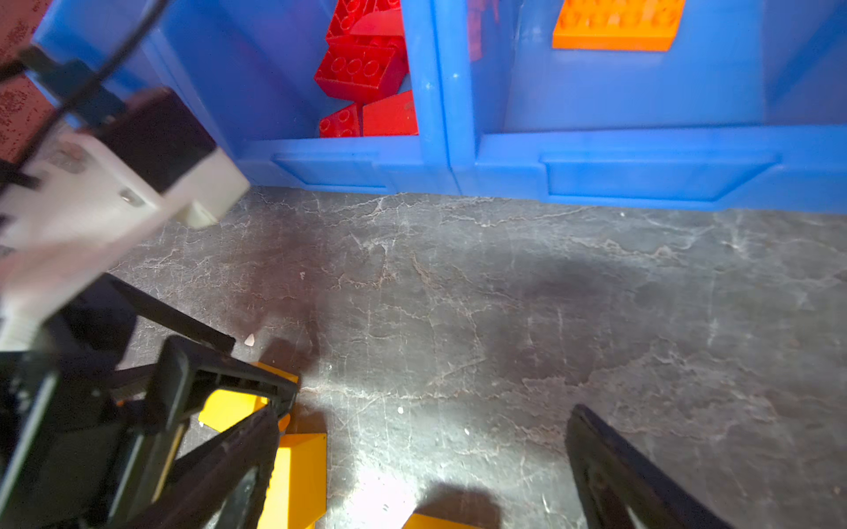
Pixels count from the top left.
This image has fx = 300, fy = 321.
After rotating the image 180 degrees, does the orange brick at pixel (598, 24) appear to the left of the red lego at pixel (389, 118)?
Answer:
Yes.
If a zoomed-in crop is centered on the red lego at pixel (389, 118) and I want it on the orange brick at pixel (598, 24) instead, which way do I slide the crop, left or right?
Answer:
Right.
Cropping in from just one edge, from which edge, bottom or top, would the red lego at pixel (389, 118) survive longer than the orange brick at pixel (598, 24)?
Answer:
Top.
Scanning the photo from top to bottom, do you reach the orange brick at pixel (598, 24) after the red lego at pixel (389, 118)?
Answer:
No.
